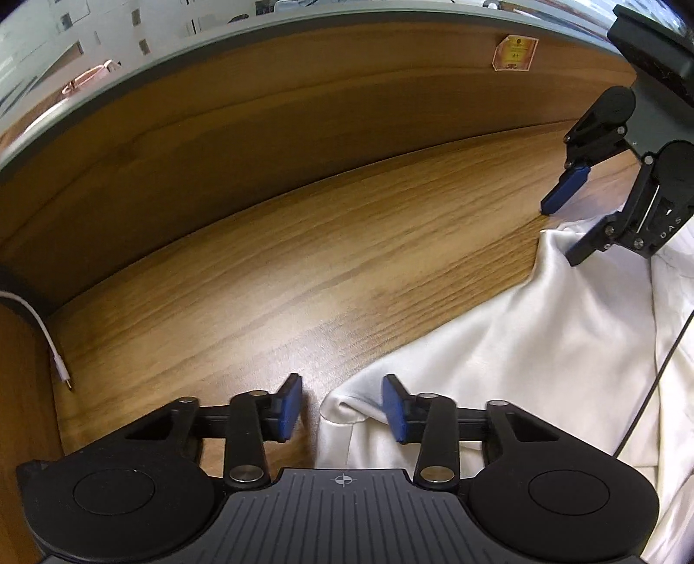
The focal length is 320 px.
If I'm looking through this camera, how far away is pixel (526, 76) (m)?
0.215 m
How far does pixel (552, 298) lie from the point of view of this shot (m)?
0.170 m
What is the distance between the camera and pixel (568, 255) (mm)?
184 mm
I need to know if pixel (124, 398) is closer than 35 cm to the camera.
yes
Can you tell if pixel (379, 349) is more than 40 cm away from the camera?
no
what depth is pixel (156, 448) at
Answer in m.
0.058 m
